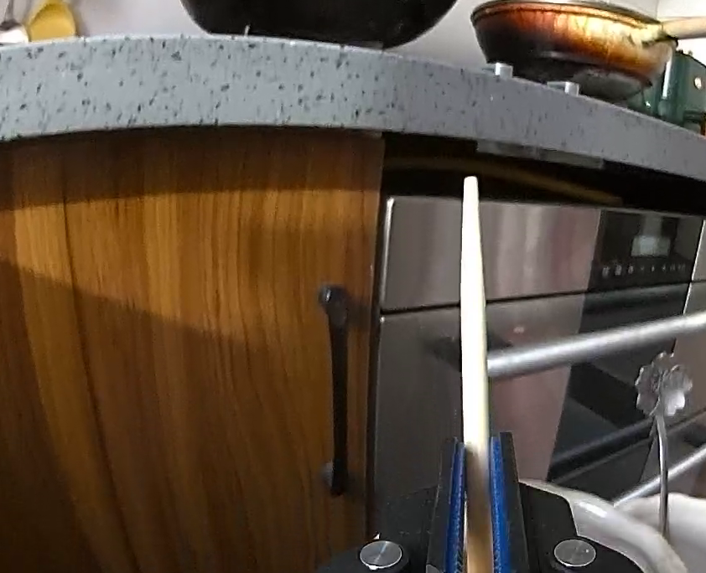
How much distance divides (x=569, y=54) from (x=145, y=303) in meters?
0.604

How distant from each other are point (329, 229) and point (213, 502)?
195 mm

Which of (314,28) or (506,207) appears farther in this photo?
(314,28)

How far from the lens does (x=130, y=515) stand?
29.5 cm

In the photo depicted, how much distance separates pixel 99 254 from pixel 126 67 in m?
0.096

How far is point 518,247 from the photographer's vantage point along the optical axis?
1.212ft

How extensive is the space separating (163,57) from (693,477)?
0.877m

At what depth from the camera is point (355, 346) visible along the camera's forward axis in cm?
33.5

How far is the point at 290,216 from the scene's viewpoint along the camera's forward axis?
293 millimetres

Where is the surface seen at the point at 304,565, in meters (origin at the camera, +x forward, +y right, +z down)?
(0.367, -0.048, 0.217)

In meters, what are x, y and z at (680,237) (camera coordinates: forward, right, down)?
(0.462, 0.338, -0.058)

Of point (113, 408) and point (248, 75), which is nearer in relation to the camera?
point (248, 75)

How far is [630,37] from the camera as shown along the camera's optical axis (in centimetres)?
55.6

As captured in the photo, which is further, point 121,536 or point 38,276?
point 121,536

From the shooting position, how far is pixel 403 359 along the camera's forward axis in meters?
0.355

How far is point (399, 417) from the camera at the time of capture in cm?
36.8

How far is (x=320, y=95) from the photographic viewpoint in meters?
0.249
